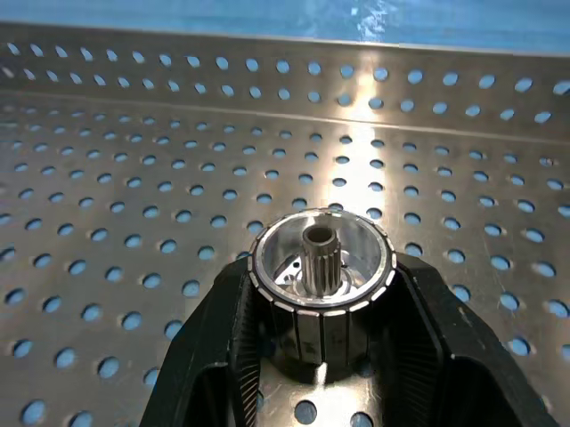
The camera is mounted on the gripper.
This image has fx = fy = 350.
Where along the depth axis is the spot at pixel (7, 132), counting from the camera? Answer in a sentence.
The spot at pixel (7, 132) is at a depth of 8 inches.
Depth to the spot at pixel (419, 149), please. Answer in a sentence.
From the lens, the spot at pixel (419, 149) is about 7 inches away.
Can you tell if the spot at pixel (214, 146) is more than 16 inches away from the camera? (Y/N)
N
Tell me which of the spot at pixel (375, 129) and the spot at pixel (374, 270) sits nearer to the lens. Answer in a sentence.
When the spot at pixel (375, 129) and the spot at pixel (374, 270) are compared by distance to the camera, the closer is the spot at pixel (374, 270).
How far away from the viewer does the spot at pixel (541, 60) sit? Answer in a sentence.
From where the picture was taken, the spot at pixel (541, 60) is about 6 inches away.
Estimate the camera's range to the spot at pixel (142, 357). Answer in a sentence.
In this image, the depth of the spot at pixel (142, 357) is roughly 4 inches.
